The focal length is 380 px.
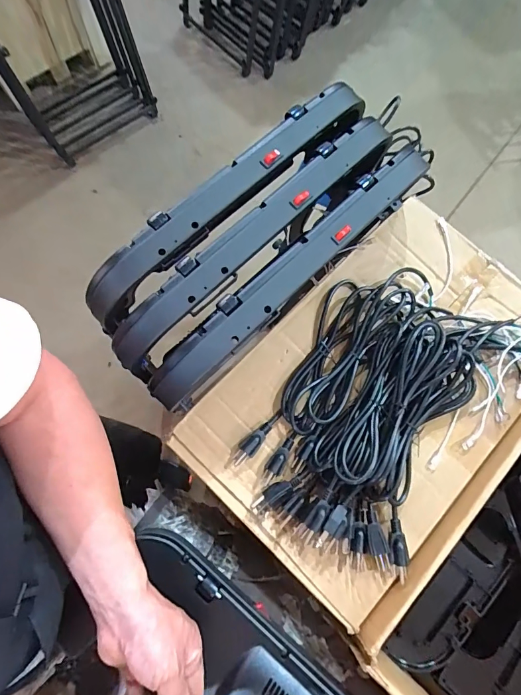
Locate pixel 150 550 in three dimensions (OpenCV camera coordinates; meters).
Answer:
(-0.139, 0.257, 0.484)

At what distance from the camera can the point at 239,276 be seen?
457mm

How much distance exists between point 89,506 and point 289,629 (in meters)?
0.318

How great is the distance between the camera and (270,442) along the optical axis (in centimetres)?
53.1

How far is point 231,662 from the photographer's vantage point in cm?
45.5

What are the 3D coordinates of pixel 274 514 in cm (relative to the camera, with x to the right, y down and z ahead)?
(1.9, 21.8, 49.9)

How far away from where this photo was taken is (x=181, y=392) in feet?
1.404

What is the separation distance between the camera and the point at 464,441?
0.521 m

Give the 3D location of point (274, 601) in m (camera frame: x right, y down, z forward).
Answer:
(0.018, 0.344, 0.518)

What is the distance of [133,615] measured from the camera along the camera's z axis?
37.2cm

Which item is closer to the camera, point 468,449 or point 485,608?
point 468,449

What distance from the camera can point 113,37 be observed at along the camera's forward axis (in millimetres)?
2149

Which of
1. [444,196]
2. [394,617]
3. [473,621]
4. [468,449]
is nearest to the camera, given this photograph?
[394,617]

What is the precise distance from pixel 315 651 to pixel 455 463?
1.005 feet

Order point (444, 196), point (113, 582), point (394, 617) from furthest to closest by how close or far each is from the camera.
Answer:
point (444, 196) > point (394, 617) > point (113, 582)

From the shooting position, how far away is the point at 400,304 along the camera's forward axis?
0.563 metres

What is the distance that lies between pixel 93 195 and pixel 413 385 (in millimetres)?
1709

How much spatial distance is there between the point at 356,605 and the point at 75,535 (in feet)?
1.109

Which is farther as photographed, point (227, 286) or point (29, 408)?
point (227, 286)

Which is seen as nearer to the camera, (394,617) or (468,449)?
(394,617)

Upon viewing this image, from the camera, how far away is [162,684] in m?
0.362

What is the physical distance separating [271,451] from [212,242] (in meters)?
0.288

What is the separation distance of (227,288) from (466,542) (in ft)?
1.823
